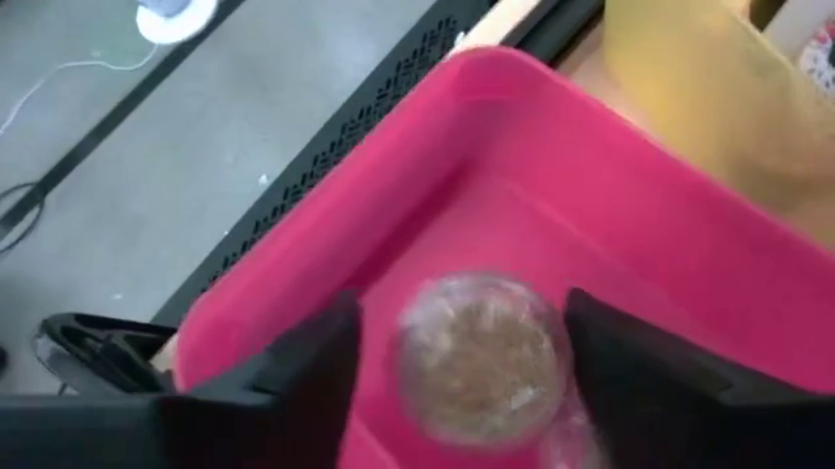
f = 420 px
Sideways distance, fingertips to the pink tray seen at column 502, row 180? Answer in a sentence.
Answer:
My estimate is 23mm right.
Camera-to-pink tray seen at column 502, row 180 range? Tell me briefly.
Answer:
171mm or so.
which way in the cam pic up or down so the jaws face the pink tray seen at column 502, row 180
Tell me briefly.
Answer:
Up, in the image.
